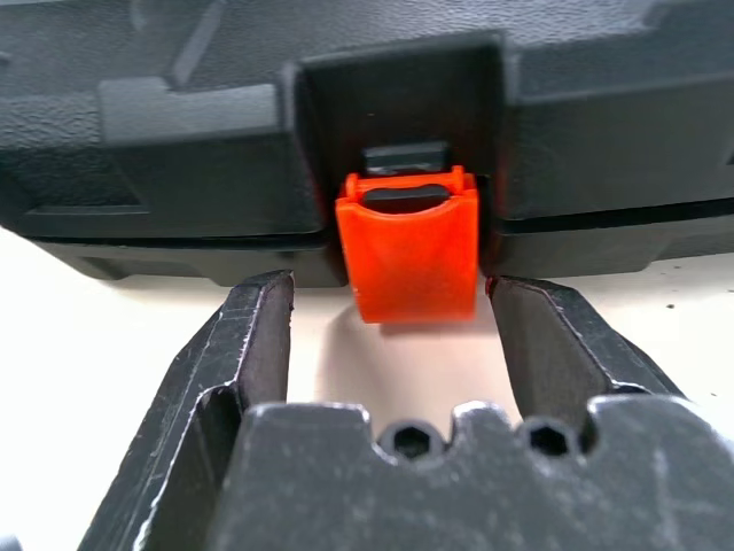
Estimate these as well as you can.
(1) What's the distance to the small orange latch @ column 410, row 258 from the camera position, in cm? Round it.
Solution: I'd estimate 9 cm.
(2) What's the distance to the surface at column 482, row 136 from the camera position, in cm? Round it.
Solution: I'd estimate 8 cm.
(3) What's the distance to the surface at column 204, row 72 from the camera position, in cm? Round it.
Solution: I'd estimate 8 cm.
